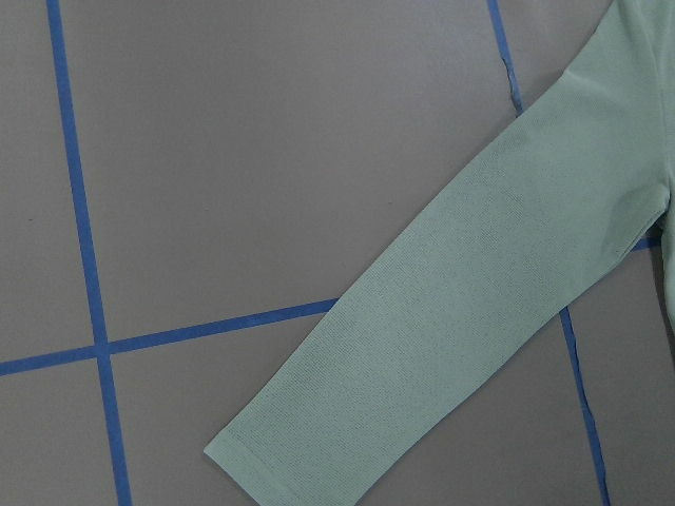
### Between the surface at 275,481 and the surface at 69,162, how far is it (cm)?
31.1 cm

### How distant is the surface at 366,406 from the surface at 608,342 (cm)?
23.6 cm

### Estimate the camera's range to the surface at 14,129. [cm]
40.1 cm

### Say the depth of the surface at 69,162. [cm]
40.3 cm

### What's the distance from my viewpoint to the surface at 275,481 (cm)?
39.9 cm

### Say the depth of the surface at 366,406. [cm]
41.7 cm

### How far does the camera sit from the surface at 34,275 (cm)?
39.1 cm

